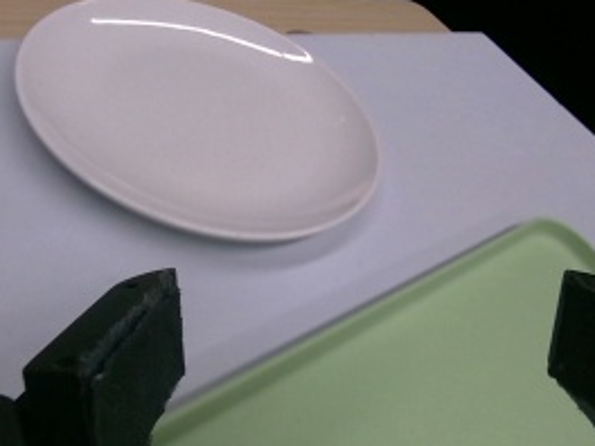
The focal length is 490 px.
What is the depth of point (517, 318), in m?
0.29
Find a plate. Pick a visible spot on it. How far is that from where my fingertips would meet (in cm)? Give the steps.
Where the fingertips would meet: pixel (366, 298), depth ≈ 11.4 cm
Plate: pixel (197, 116), depth ≈ 29.1 cm
Ahead = object depth - fingertip depth = 29.1 - 11.4 = 17.7 cm
Right of the fingertips ≈ -8.6 cm
Down from the fingertips ≈ -9.7 cm
Total distance = √(ahead² + right² + down²) = √(17.7² + (-8.6)² + (-9.7)²) = 21.9 cm
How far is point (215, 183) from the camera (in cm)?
26.6
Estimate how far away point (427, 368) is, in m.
0.24
